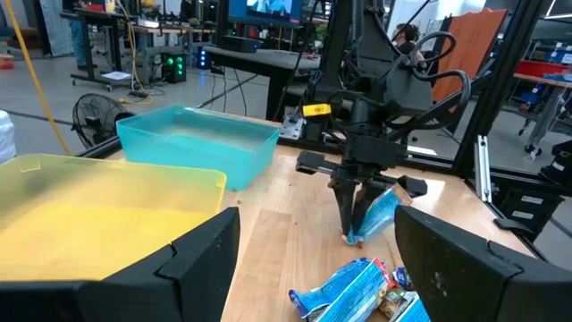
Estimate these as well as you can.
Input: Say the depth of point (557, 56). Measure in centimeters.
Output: Approximately 394.2cm.
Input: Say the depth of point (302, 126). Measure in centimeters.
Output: Approximately 73.3cm.
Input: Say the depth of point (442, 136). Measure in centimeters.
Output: Approximately 414.7cm.
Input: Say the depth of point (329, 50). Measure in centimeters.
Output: Approximately 58.5cm.
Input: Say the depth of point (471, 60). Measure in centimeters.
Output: Approximately 381.7cm.
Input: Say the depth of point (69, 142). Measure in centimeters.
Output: Approximately 235.7cm.
